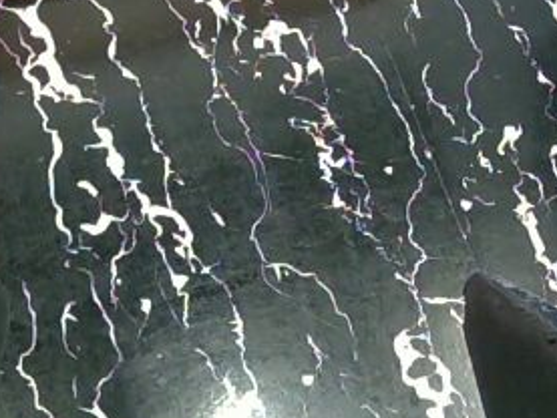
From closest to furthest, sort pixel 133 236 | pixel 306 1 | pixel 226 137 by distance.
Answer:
pixel 133 236
pixel 226 137
pixel 306 1

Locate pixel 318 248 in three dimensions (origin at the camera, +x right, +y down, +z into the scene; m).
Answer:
(0.021, 0.021, 0.422)

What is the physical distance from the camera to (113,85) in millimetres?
420

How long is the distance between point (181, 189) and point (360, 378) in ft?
0.443

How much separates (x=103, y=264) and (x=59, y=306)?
30 millimetres

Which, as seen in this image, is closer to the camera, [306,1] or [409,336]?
[409,336]

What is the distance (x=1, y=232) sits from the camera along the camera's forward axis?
0.386 m

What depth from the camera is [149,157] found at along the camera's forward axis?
1.358ft

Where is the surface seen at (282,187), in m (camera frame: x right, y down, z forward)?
(0.002, -0.012, 0.427)

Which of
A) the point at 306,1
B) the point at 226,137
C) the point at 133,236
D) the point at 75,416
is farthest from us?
the point at 306,1

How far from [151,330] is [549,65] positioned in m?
0.292

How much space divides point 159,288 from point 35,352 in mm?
68

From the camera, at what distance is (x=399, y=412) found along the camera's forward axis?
408mm

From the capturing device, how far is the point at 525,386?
12.2 cm

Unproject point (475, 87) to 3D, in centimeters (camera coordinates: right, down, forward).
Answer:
(11.8, -7.3, 47.2)

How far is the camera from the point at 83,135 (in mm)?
409

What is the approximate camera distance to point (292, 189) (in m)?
0.428

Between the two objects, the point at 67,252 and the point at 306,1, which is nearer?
the point at 67,252

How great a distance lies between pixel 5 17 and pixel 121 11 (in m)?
0.063

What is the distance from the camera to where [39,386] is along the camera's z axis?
371mm

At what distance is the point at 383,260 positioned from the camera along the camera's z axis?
1.406ft

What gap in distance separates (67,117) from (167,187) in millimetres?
65

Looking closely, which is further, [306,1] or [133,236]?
[306,1]
